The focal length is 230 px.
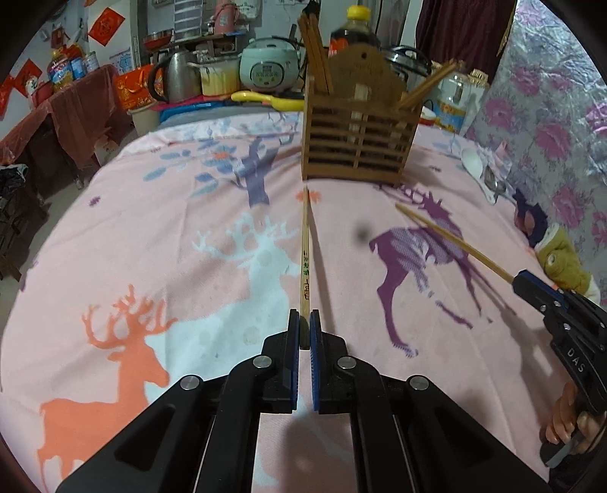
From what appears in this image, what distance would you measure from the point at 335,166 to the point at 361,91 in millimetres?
110

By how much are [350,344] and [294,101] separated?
1.924ft

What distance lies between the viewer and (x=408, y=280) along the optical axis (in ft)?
0.668

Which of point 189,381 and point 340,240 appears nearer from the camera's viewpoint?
point 189,381

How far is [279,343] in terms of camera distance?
0.091 metres

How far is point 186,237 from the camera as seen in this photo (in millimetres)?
210

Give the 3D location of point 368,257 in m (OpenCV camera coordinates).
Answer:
(0.061, -0.001, 0.217)

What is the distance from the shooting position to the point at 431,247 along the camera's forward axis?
0.234 metres

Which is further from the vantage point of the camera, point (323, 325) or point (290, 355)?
point (323, 325)

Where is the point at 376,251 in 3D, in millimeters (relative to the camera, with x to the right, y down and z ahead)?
(71, -7, 222)

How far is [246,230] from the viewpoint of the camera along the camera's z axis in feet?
0.730

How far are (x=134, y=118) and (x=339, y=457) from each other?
2102 millimetres

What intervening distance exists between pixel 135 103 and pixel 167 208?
5.982ft

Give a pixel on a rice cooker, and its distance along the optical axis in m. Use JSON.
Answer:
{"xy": [269, 66], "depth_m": 0.579}

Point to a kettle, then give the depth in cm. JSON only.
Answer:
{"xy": [176, 76], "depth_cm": 56.8}

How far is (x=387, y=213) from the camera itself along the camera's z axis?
0.265 m

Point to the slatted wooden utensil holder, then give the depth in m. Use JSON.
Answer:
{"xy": [360, 140], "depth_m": 0.261}

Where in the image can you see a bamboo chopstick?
[305, 258]

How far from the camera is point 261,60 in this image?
565 mm

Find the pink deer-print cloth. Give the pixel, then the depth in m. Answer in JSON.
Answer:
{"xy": [170, 235], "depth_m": 0.210}

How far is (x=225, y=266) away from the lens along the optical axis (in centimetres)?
19.3

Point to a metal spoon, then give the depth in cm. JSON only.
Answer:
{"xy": [495, 186], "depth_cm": 38.1}

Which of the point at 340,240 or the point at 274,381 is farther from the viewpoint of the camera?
the point at 340,240
